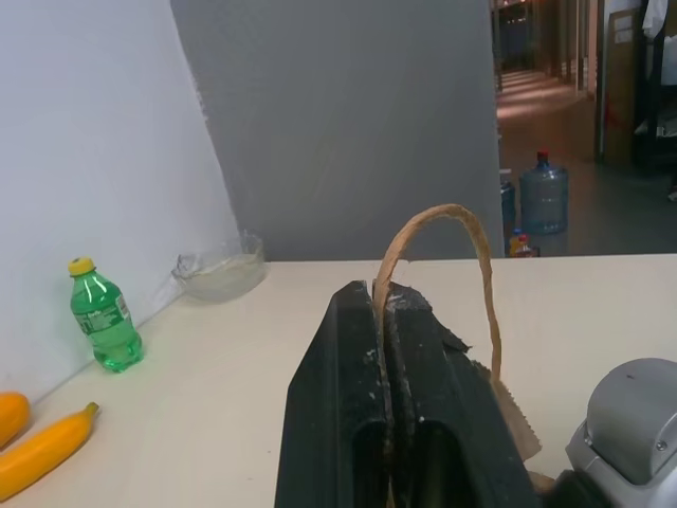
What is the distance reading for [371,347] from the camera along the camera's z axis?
0.069 metres

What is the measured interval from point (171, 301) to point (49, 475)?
0.358m

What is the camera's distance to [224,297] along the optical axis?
697 mm

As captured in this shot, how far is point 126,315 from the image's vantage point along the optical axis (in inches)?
22.06

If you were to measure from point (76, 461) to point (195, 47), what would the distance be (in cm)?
69.1

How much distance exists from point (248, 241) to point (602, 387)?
2.460ft

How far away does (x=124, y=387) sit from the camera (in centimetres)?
52.8

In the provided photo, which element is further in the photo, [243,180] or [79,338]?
[243,180]

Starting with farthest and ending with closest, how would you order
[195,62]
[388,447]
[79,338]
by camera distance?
[195,62], [79,338], [388,447]

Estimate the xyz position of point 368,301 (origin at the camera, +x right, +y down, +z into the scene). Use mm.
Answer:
(6, 9, 81)

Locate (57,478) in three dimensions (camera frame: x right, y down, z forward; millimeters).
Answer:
(-272, 218, 401)

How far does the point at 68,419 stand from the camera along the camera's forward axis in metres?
0.441

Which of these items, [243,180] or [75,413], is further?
[243,180]

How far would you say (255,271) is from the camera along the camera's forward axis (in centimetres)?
73.1

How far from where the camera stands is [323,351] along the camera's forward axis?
0.232 feet

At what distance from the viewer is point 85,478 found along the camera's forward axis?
1.293 feet

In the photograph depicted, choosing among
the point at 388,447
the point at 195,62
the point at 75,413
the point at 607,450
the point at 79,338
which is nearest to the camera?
the point at 388,447

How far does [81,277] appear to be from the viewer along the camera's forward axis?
52.7cm

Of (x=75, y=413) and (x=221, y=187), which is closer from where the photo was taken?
(x=75, y=413)

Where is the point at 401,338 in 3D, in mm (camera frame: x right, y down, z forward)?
(11, 14, 71)

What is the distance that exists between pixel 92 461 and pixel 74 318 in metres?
0.242
